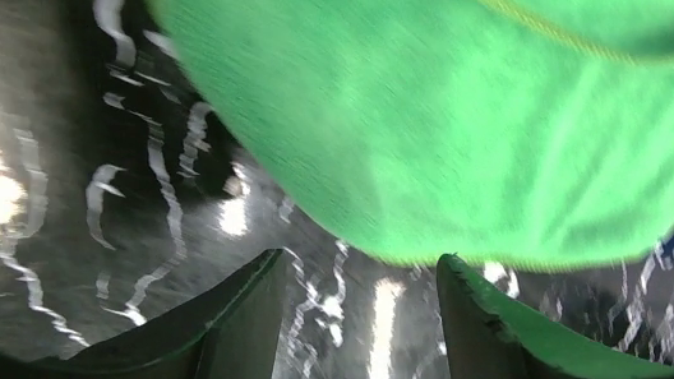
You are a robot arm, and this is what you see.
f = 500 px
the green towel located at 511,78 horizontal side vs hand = Right.
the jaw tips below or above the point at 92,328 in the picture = Above.
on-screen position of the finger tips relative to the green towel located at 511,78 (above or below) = Below.
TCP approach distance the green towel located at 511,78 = 7.9cm.
